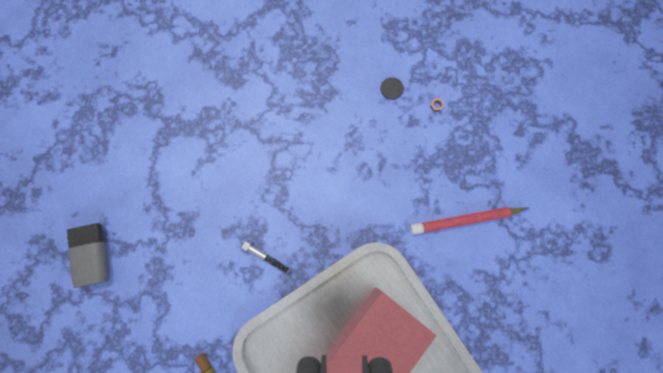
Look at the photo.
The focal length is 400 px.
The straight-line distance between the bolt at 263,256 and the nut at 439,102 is 186 mm.
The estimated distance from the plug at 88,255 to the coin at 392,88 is 267 mm.
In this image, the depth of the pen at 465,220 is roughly 304 mm.
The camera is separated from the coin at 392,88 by 330 mm.
